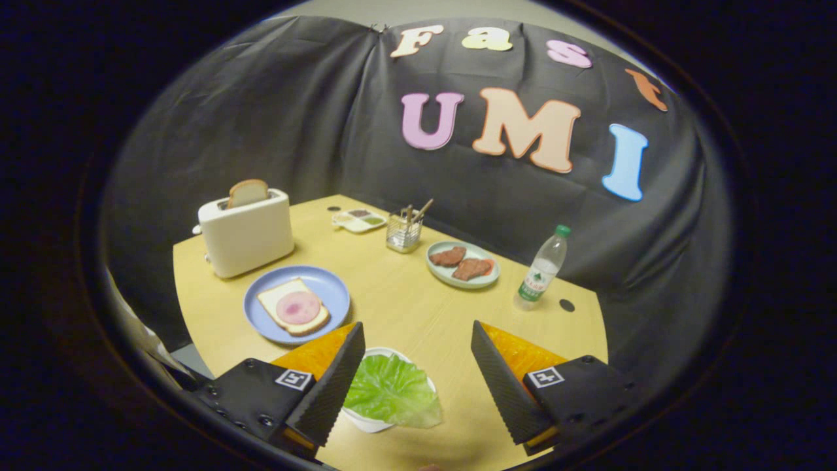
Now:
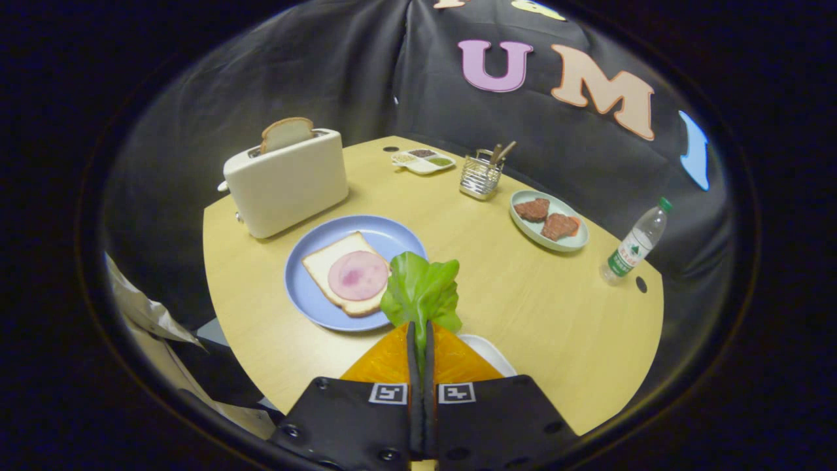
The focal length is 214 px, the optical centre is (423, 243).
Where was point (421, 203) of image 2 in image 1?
[351, 256]
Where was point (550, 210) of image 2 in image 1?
[466, 256]
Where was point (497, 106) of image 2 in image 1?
[427, 163]
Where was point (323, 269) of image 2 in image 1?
[272, 303]
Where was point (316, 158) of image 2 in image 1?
[269, 217]
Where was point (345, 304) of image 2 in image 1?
[288, 326]
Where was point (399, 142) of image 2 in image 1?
[342, 201]
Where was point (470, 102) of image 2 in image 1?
[405, 160]
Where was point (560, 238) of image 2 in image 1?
[471, 278]
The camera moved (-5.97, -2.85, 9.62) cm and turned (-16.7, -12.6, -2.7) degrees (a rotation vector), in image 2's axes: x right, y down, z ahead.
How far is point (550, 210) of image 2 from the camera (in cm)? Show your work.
Same point in image 1: (466, 256)
Lens distortion: too large to triangulate
Depth by eye ~ 46.2 cm
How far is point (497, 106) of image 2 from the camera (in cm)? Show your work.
Same point in image 1: (427, 163)
Lens distortion: too large to triangulate
Depth by eye ~ 58.4 cm
